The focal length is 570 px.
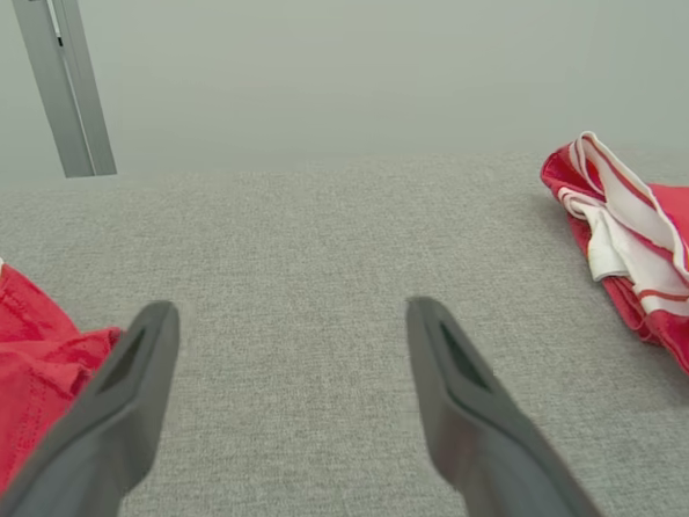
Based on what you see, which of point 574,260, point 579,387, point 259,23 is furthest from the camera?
point 259,23

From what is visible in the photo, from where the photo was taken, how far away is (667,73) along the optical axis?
2.549ft

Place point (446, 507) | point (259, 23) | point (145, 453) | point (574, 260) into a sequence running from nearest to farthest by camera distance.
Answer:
point (145, 453) < point (446, 507) < point (574, 260) < point (259, 23)

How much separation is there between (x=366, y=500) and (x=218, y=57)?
0.61m

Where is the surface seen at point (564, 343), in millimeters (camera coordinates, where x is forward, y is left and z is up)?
(271, -98, -39)

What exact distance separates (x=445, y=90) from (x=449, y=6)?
100 millimetres

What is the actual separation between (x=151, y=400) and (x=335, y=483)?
13.7 centimetres

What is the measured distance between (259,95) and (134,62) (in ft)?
0.53

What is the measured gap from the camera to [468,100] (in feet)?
2.50

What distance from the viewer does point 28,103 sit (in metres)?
0.69

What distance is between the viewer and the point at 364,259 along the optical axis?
324 millimetres

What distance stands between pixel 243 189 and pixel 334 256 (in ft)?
0.39

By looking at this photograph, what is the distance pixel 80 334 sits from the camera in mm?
241

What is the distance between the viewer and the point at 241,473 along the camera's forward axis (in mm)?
207

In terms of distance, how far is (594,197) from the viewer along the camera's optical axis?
34.5cm

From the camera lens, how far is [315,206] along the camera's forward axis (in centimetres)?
38.0

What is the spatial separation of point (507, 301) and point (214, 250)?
16.2cm

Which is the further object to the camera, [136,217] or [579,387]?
[136,217]

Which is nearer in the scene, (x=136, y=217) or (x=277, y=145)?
(x=136, y=217)

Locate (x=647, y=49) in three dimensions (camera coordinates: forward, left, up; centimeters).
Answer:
(75.4, -37.2, 25.8)

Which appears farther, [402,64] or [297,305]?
[402,64]

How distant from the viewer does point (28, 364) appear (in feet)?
0.66

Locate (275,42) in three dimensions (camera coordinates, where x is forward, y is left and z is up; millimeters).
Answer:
(690, 85, 261)
